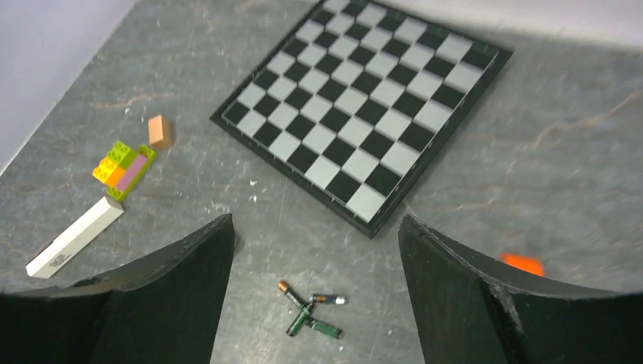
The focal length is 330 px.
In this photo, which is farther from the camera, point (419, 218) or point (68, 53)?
point (68, 53)

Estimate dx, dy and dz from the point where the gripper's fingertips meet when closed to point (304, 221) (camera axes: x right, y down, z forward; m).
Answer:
(-0.019, 0.034, 0.283)

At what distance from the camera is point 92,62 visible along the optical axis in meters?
0.678

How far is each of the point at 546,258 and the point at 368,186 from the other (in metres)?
0.207

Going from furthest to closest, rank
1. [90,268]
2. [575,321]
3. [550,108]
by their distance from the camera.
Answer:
[90,268], [550,108], [575,321]

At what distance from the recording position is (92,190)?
545mm

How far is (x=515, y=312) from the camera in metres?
0.061

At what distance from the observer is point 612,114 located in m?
0.389

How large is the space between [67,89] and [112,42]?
0.445ft

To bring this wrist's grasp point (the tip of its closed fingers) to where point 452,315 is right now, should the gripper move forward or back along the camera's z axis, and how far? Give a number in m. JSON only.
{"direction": "back", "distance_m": 0.059}

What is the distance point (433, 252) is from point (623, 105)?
450mm

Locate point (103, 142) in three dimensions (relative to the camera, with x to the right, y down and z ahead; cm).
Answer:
(-38.6, -7.2, 58.0)

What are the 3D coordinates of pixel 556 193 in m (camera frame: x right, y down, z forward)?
(0.270, 0.012, 0.371)

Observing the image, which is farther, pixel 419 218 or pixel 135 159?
pixel 135 159

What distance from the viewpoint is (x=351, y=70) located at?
0.479 m

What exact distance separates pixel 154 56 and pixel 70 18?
9.36 inches

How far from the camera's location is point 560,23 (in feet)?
1.463

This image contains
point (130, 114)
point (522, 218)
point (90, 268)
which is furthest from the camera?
point (130, 114)

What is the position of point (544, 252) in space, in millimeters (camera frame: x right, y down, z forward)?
(244, 75, 353)

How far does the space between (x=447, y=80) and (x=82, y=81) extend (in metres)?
0.697

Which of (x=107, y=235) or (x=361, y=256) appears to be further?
(x=107, y=235)

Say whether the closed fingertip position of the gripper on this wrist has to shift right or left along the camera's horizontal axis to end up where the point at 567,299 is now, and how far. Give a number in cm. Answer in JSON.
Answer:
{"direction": "right", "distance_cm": 3.9}

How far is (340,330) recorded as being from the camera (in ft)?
1.220

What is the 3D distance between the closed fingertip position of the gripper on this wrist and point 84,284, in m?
0.091

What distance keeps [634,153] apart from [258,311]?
47.3 cm

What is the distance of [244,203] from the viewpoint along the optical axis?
0.464 metres

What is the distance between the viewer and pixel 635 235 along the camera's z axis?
339 mm
